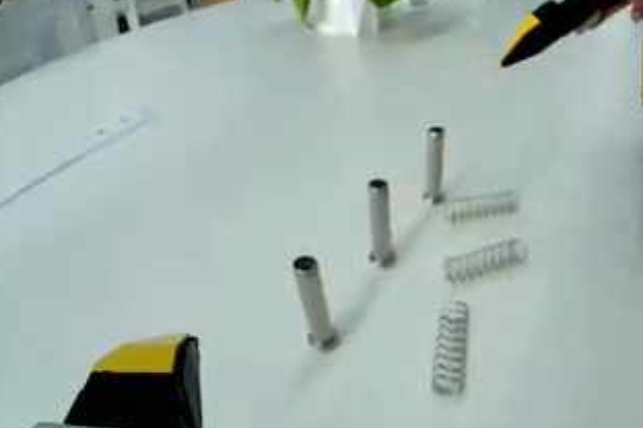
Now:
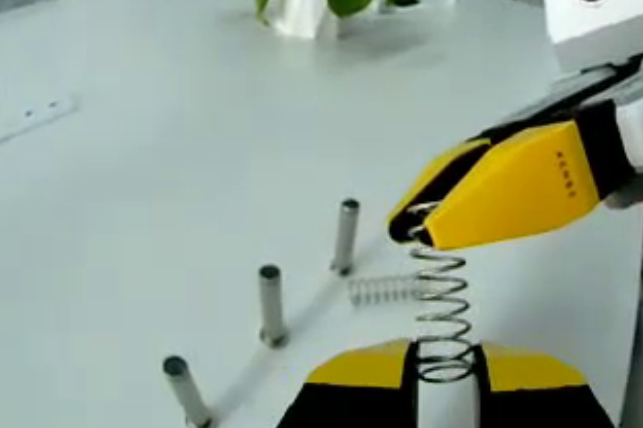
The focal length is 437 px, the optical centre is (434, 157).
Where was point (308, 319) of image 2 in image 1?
[411, 240]
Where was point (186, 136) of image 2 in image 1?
[262, 122]
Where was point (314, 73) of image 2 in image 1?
[363, 59]
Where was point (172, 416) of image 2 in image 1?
[294, 339]
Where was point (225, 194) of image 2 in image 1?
[311, 159]
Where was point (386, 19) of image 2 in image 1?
[420, 10]
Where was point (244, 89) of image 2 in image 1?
[305, 80]
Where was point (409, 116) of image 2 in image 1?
[463, 80]
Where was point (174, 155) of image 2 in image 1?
[254, 138]
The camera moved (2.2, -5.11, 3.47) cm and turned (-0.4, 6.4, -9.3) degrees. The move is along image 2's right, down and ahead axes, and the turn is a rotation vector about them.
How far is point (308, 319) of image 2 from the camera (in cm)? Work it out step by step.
In image 1: (411, 240)
Lens distortion: too large to triangulate
Estimated depth ≈ 24.5 cm
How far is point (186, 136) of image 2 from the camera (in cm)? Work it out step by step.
In image 1: (262, 122)
Lens distortion: too large to triangulate
Estimated depth ≈ 37.2 cm
